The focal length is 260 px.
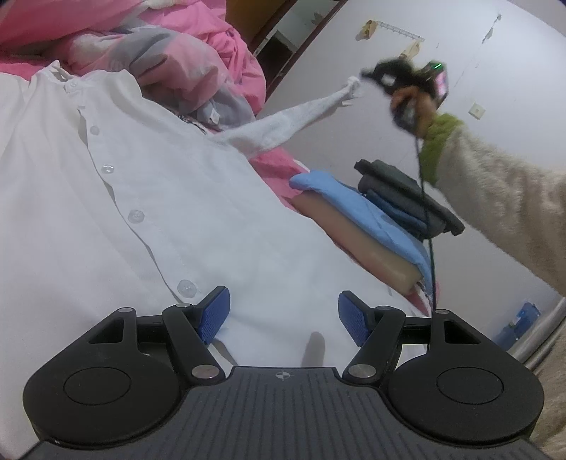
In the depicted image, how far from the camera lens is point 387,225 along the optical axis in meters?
0.379

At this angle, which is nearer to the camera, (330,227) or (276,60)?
(330,227)

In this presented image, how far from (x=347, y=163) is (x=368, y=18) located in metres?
1.218

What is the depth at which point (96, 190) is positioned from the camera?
0.142 meters

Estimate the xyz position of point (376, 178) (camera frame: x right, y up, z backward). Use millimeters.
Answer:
(214, 122, -574)

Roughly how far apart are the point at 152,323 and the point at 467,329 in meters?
0.111

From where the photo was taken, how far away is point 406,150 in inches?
53.03

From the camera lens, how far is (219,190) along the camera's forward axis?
0.820 ft

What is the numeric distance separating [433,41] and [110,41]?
1.816m

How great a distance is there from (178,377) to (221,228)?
15.1 centimetres

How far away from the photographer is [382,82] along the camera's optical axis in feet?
1.445

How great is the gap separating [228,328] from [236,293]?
0.092 feet

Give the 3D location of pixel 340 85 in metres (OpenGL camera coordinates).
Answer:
(0.385, 0.990, -1.573)

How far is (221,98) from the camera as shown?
1.713 feet

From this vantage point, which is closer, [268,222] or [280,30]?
[268,222]

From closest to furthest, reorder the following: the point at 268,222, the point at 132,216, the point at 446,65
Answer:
the point at 132,216, the point at 268,222, the point at 446,65

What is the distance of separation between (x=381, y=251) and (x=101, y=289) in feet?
1.065

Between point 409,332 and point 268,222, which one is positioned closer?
point 409,332

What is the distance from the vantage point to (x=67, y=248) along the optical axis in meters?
0.093

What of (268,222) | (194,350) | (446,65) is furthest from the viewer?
(446,65)

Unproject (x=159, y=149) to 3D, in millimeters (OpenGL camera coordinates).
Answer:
(-133, 88, -253)

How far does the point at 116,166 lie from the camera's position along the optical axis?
0.588 ft

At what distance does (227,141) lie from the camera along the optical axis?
36.0 centimetres
